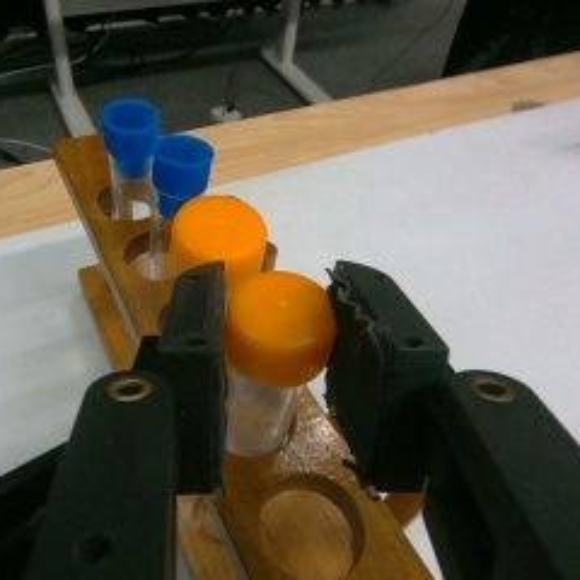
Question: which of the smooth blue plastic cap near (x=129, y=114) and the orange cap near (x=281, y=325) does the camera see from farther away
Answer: The smooth blue plastic cap.

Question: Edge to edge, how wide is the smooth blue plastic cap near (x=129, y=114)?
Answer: Approx. 0.6 inches.

